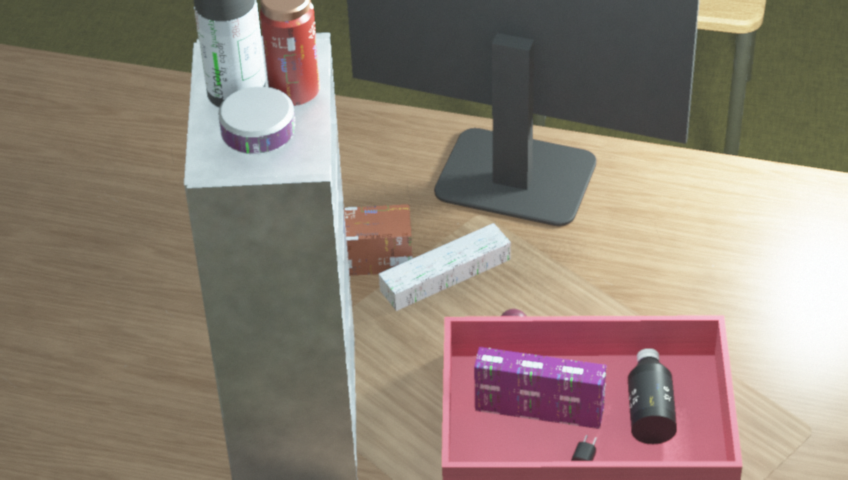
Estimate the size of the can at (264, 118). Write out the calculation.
Actual span ≈ 8.3 cm
Edge pixels: (220, 125), (293, 115)
Span in the image = √((293 - 220)² + (125 - 115)²) = 74 px
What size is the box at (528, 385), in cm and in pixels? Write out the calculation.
Actual span ≈ 17.3 cm
Edge pixels: (474, 378), (604, 397)
Span in the image = √((604 - 474)² + (397 - 378)²) = 131 px
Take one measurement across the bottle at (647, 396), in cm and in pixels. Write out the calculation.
Actual span ≈ 5.8 cm
Edge pixels: (629, 398), (673, 395)
Span in the image = √((673 - 629)² + (398 - 395)²) = 44 px
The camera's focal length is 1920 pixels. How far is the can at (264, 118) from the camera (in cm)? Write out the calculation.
Distance from the camera = focal length · actual span / span in the image = 1920 · 8.3 / 74 = 215.4 cm
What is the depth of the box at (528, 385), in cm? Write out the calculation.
Distance from the camera = focal length · actual span / span in the image = 1920 · 17.3 / 131 = 253.6 cm
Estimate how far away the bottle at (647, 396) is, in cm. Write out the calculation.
Distance from the camera = focal length · actual span / span in the image = 1920 · 5.8 / 44 = 253.1 cm
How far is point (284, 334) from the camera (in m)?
2.30
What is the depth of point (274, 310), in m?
2.27
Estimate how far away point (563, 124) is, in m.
3.99
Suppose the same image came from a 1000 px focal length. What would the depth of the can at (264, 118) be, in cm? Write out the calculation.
Distance from the camera = focal length · actual span / span in the image = 1000 · 8.3 / 74 = 112.2 cm
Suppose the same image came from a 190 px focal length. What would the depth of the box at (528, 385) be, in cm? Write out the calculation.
Distance from the camera = focal length · actual span / span in the image = 190 · 17.3 / 131 = 25.1 cm
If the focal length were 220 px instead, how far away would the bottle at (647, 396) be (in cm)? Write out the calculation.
Distance from the camera = focal length · actual span / span in the image = 220 · 5.8 / 44 = 29.0 cm
